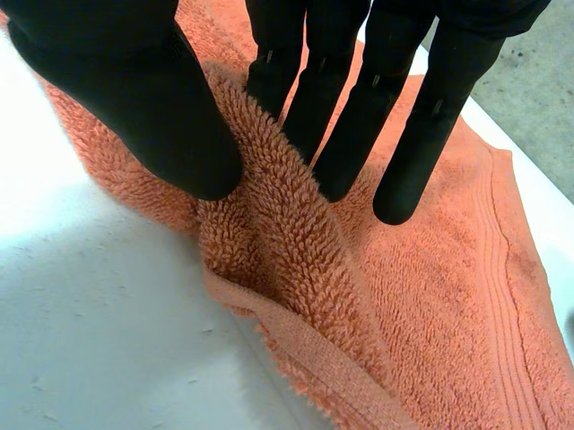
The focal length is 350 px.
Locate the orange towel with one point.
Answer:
[430,296]

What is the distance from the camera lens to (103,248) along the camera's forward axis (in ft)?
0.360

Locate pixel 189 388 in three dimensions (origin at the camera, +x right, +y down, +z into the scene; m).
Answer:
(-0.027, 0.051, 0.102)

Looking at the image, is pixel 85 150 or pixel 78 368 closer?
pixel 78 368

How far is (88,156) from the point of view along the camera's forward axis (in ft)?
0.386

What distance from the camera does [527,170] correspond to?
46.0cm

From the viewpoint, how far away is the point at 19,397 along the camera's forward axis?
84 mm

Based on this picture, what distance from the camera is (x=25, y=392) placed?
85mm

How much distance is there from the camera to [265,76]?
0.416 ft

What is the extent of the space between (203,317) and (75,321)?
3.6 centimetres

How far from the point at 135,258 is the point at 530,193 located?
0.456 meters

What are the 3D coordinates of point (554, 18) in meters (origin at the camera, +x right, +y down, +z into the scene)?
(0.346, -0.248, 0.448)

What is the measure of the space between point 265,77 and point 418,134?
0.057 metres

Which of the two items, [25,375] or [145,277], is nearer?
[25,375]

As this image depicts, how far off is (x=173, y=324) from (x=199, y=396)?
22 millimetres

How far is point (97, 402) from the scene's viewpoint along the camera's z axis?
0.296 ft

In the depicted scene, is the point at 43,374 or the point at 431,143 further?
the point at 431,143

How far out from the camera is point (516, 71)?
48.6cm
